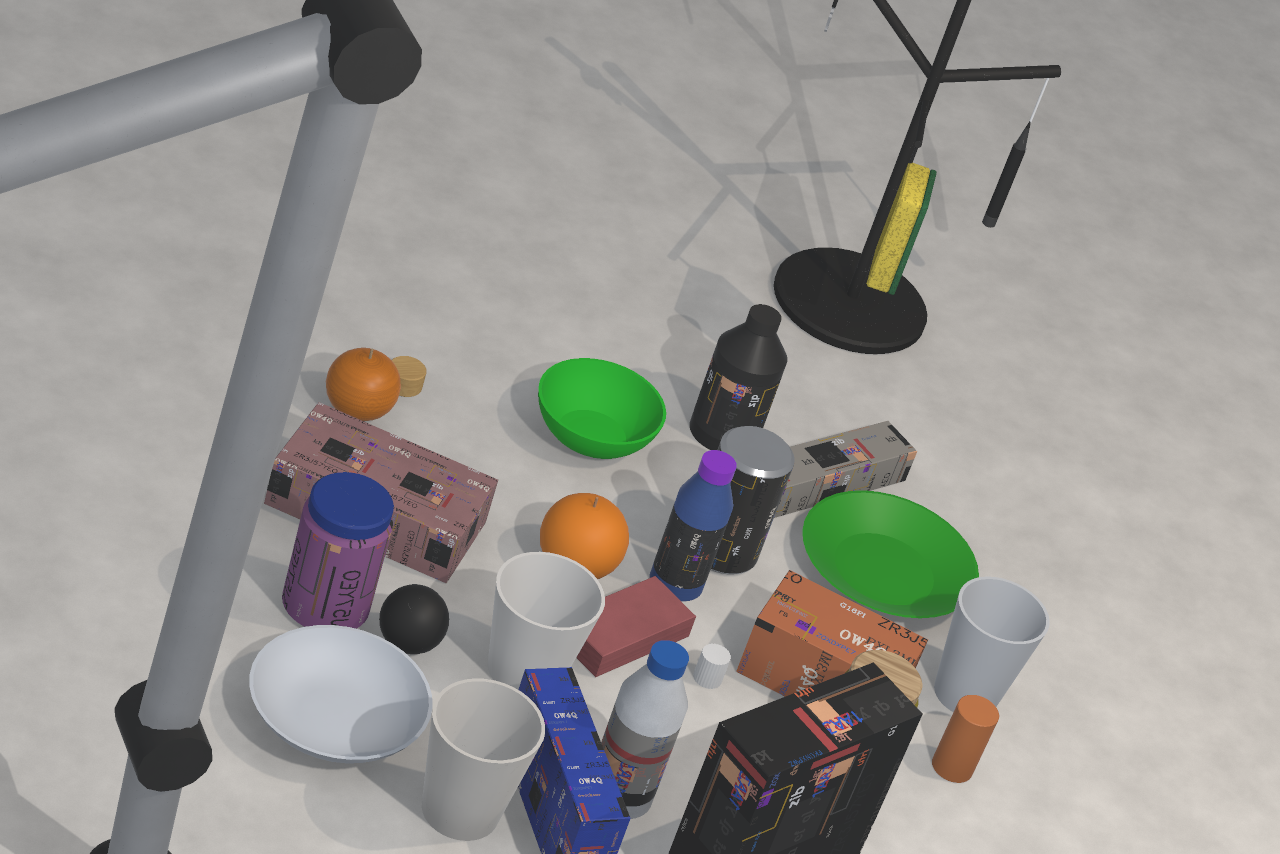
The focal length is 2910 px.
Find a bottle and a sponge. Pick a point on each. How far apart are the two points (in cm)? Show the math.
Bottle: pixel (696, 527), depth ≈ 244.4 cm
Sponge: pixel (901, 228), depth ≈ 260.0 cm
Gap across the image ≈ 32.2 cm
Depth gap = 260.0 − 244.4 = 15.6 cm
Total distance = √(gap across the image² + depth gap²) = √(32.2² + 15.6²) = 35.8 cm
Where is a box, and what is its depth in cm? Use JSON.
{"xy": [409, 473], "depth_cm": 245.5}
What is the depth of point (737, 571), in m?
2.535
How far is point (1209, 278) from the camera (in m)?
3.107
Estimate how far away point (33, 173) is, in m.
1.593
